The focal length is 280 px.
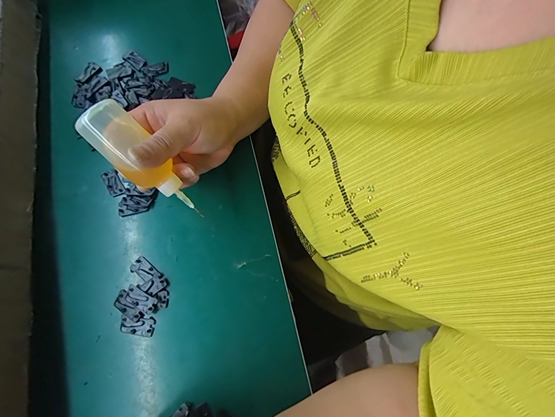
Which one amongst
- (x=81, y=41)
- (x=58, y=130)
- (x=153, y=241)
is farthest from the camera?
(x=81, y=41)

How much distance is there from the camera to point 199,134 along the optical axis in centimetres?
25.3

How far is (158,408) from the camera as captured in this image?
266 millimetres

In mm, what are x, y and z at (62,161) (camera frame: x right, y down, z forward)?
(-260, -57, 343)

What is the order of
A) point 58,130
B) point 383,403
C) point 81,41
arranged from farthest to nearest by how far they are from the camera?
point 81,41, point 58,130, point 383,403

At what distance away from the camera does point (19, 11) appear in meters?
0.360

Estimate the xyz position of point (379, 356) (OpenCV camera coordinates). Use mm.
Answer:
(268, 391, 749)

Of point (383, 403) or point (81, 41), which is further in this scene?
point (81, 41)

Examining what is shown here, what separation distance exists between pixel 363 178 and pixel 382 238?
42 millimetres

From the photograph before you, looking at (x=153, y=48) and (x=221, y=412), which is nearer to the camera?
(x=221, y=412)

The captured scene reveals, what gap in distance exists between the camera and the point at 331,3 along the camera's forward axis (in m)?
0.204

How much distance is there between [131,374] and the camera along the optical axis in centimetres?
27.8

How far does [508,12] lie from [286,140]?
0.160 meters

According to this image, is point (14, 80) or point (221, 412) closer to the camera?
point (221, 412)

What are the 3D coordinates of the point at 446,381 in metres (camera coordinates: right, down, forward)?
(0.106, 0.108, 0.178)

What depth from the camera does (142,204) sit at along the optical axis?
32.0cm

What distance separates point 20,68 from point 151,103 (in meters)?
0.222

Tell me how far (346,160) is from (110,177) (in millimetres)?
275

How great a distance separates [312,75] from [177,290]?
0.244 metres

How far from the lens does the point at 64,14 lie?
1.342 feet

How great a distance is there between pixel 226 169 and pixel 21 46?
29.6 cm

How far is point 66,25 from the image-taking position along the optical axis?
0.405 m

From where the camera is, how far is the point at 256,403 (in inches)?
10.60
